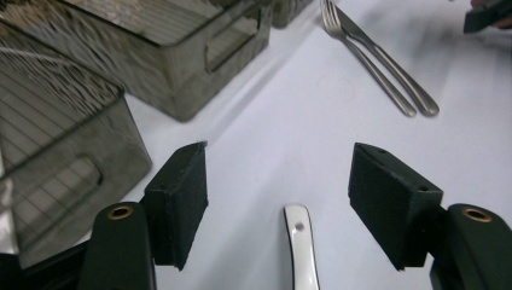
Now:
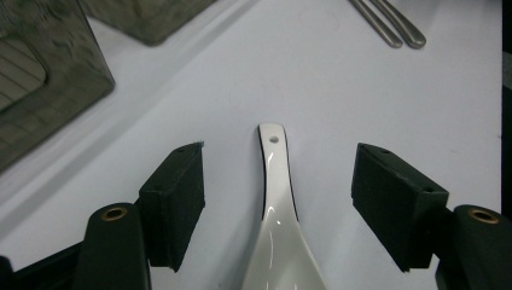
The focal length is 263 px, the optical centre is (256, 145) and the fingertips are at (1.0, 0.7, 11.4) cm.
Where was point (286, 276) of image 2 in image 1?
out of view
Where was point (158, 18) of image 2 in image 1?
[187, 92]
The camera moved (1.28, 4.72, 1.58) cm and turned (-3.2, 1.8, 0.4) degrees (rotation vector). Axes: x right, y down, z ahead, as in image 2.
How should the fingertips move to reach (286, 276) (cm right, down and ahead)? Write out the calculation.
Match in image 1: out of view, so can't triangulate
Estimated depth ≈ 12.5 cm
Right of the camera = (x - centre x) · depth / focal length = (286 - 256) · 12.5 / 263 = 1.4 cm
Down from the camera = (y - centre y) · depth / focal length = (276 - 145) · 12.5 / 263 = 6.2 cm
From the fingertips = (right, down, depth) - fingertips = (1.4, 6.2, 12.5) - (1.0, 0.7, 11.4) = (0.4, 5.5, 1.1) cm
Would closing now pinch that exact spot? no
